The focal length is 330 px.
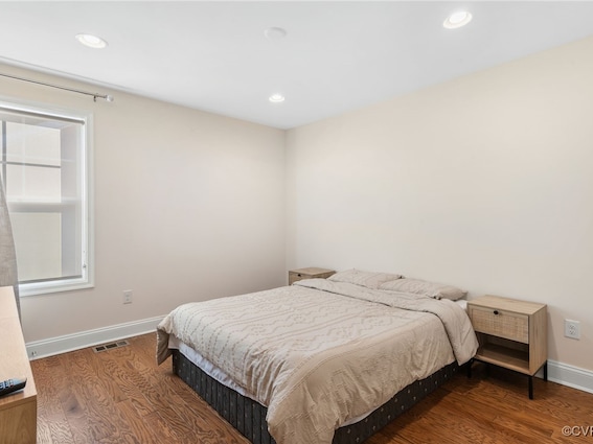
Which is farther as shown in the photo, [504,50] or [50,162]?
[50,162]

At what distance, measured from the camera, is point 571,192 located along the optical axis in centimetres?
242

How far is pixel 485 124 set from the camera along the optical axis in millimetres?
2833

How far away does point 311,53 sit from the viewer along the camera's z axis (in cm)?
252

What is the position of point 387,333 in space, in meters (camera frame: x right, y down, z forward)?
(0.56, 0.69, 2.03)

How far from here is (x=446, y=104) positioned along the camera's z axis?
309cm

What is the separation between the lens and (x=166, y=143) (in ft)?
11.8

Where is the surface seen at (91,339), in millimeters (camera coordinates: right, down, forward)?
(-1973, 1127, 3128)

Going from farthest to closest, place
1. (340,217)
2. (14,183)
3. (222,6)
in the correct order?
(340,217) > (14,183) > (222,6)

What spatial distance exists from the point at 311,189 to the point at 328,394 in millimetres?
3111

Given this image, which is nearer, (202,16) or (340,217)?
(202,16)

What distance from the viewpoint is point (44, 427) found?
1.94 metres

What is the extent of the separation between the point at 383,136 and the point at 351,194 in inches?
29.6

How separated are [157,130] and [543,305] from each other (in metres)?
3.87

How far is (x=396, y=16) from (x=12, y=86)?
309 centimetres

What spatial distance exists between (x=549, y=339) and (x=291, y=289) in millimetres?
2134

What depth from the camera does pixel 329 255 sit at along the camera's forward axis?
4.20m

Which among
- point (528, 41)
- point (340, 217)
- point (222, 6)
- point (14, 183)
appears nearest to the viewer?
point (222, 6)

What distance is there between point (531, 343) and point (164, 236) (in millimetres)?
3416

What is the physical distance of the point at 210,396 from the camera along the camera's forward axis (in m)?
2.16

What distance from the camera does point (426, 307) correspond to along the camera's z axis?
248 centimetres

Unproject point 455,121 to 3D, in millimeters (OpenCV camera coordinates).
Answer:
(1463, -924, 3030)

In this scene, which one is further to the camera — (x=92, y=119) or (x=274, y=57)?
(x=92, y=119)
